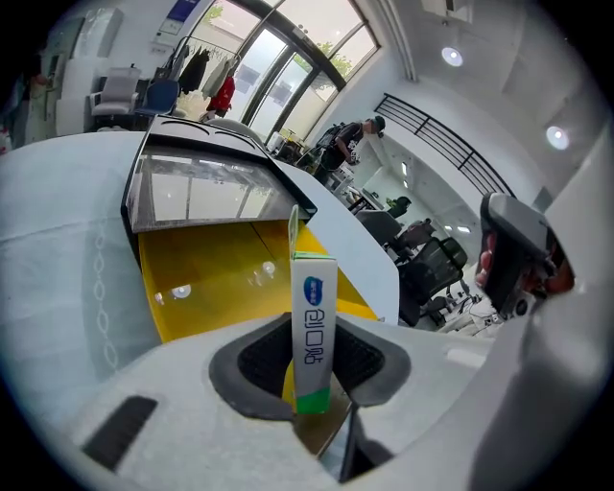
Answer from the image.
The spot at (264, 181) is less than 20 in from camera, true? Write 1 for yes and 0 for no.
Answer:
1
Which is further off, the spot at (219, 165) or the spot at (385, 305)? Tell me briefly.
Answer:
The spot at (385, 305), I'd say.
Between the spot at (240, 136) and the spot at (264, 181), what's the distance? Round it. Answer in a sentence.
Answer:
That's roughly 6 in.
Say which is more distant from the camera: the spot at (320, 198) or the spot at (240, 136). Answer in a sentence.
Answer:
The spot at (320, 198) is the more distant one.
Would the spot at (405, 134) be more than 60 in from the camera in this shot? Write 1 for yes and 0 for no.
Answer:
1
